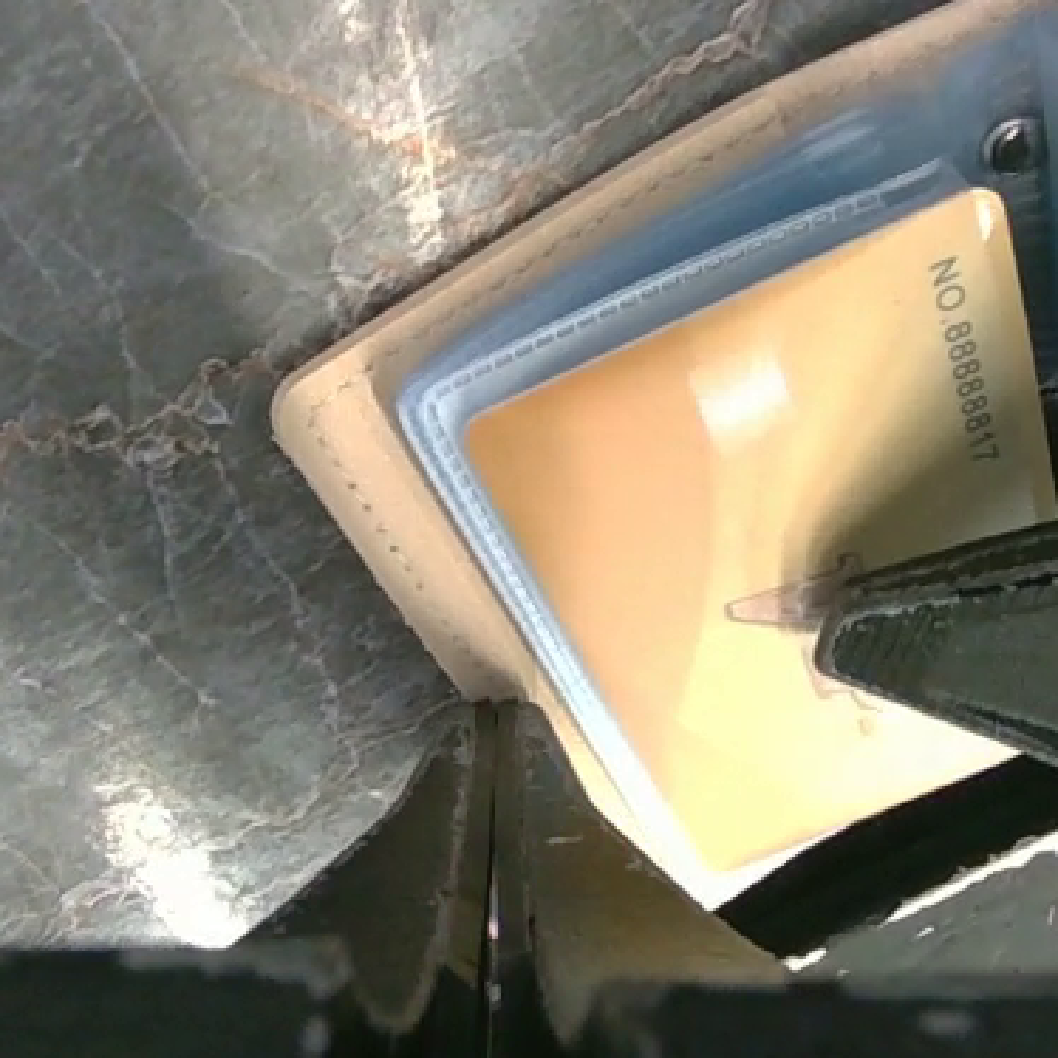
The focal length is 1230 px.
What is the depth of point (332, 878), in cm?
9.2
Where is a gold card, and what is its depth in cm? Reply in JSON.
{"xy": [796, 442], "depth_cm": 12.3}
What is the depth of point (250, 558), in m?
0.130
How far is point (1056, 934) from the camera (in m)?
0.221
